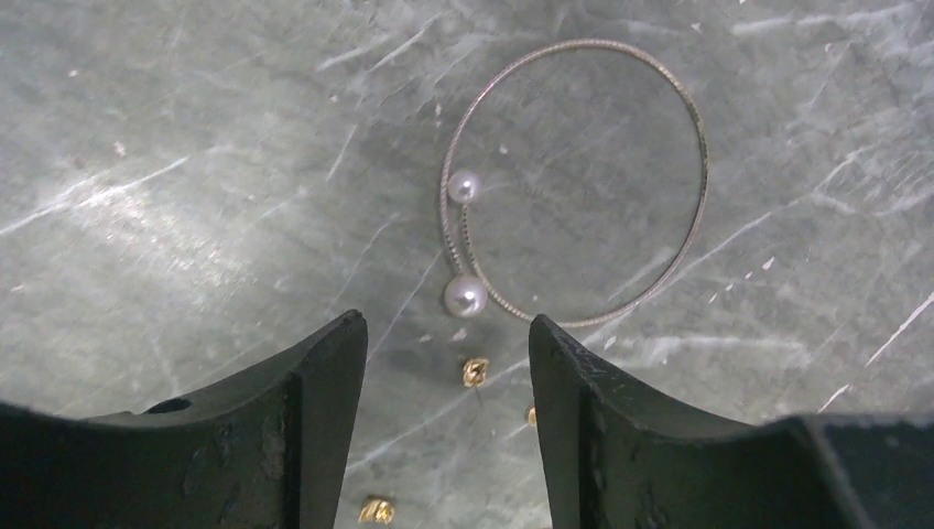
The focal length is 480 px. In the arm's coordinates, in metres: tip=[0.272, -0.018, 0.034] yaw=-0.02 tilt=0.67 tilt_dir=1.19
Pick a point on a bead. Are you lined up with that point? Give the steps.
Bead: at (465, 291)
Spot straight below the gripper: (427, 292)
Offset right in the image: about 0.015 m
Offset up in the image: about -0.001 m
Image right, in the arm's axes = (cos(yaw), sin(yaw)) = (cos(-0.02), sin(-0.02)) = (1.000, -0.020)
Image up, in the arm's axes = (-sin(yaw), cos(yaw)) = (0.020, 1.000)
Move = offset right * image right + offset up * image up = 0.015 * (1.000, -0.020) + (-0.001) * (0.020, 1.000) = (0.015, -0.001) m
New position = tip + move = (0.272, -0.018) + (0.015, -0.001) = (0.287, -0.019) m
Length of the move = sqrt(0.015^2 + (-0.001)^2) = 0.015 m
Lined up (within 0.02 m)? 0.015 < 0.02, so yes
